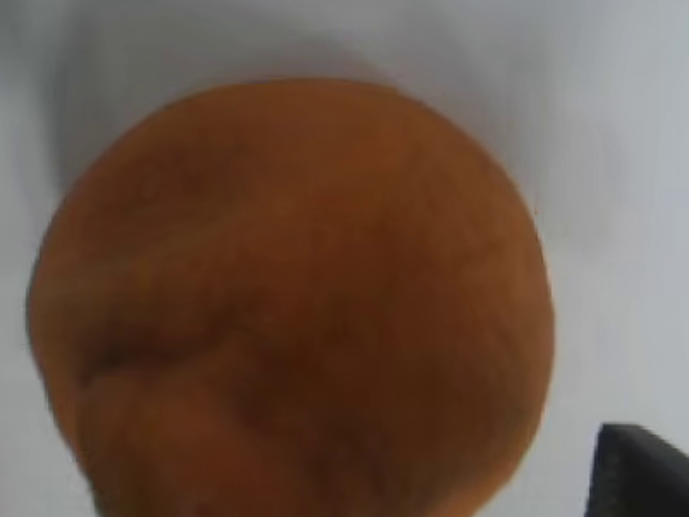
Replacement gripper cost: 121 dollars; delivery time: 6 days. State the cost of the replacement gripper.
The replacement gripper costs 121 dollars.

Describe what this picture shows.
A blurry close-up shows a large, rounded orange-brown object against a pale grey-white surface, with a dark shape at the lower right edge.

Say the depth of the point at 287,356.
The camera is 11.9 cm from the point at 287,356.

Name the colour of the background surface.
Pale greyish white.

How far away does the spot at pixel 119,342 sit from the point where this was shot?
Its depth is about 12.4 cm.

